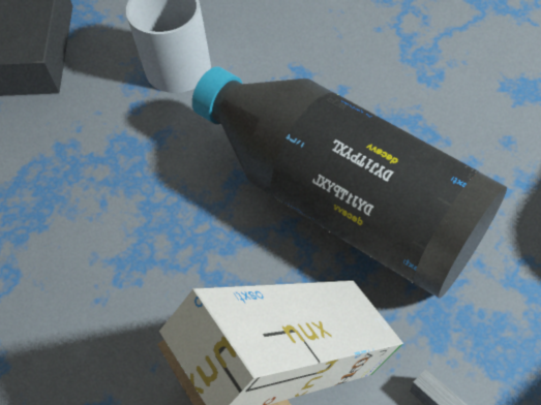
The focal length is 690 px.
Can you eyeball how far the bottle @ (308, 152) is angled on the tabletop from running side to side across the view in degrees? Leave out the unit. 37
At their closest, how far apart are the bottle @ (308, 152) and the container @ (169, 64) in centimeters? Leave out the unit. 3.1
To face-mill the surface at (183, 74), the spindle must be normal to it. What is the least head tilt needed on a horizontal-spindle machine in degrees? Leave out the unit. 1
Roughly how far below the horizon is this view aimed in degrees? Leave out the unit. 57
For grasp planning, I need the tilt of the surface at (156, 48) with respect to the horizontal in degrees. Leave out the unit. 90
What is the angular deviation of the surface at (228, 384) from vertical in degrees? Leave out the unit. 48
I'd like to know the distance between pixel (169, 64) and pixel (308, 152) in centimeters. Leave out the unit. 13.0
